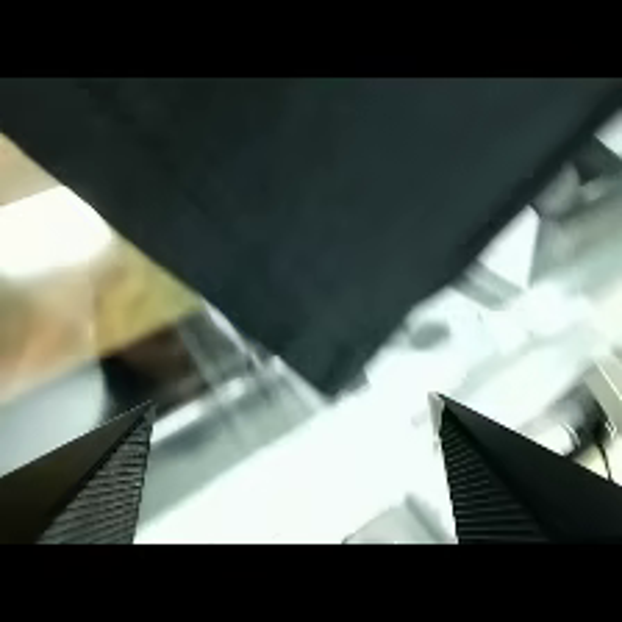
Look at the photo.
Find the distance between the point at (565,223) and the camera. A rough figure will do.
34 cm
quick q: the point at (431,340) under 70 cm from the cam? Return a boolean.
true
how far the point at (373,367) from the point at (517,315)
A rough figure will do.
9 cm
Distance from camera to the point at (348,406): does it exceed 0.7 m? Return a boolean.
false
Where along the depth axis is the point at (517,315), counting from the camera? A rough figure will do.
34 cm
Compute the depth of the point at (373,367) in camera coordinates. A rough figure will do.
32 cm
